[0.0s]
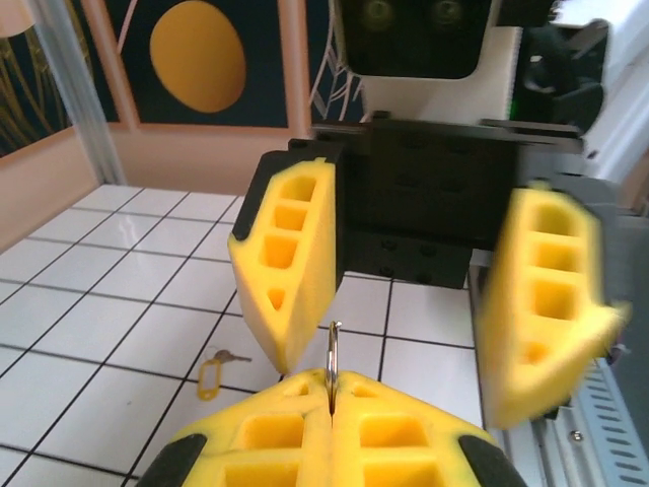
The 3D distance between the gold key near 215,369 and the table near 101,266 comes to 0.279 m.
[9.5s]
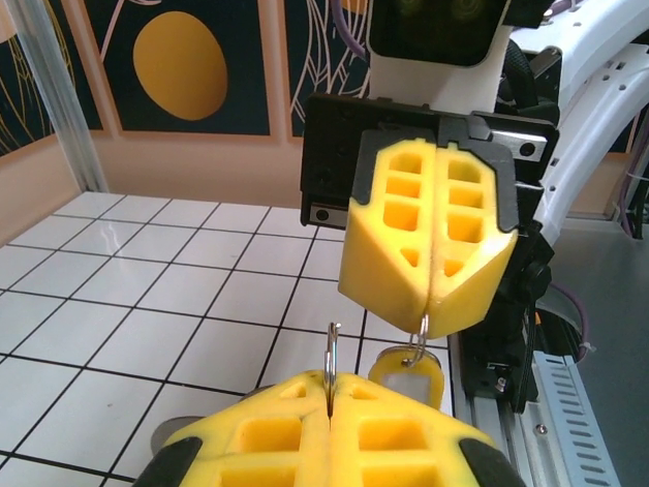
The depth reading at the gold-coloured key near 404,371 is 0.113 m.
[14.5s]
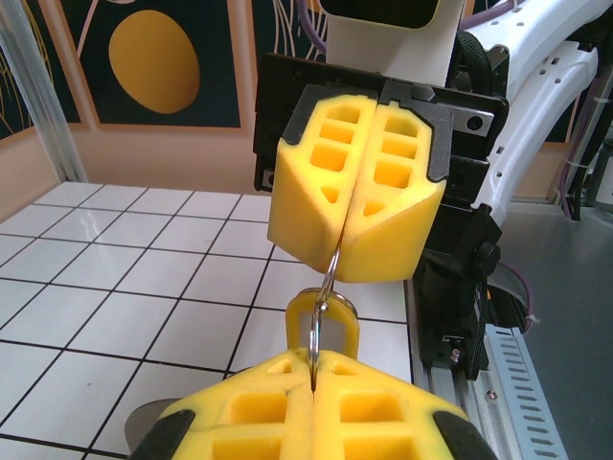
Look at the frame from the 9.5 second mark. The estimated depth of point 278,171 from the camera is 0.783 m.
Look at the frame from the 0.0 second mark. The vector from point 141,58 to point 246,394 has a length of 0.628 m.
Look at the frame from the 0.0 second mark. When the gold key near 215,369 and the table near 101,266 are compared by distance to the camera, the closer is the gold key.
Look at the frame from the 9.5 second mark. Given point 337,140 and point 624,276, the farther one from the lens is point 624,276.
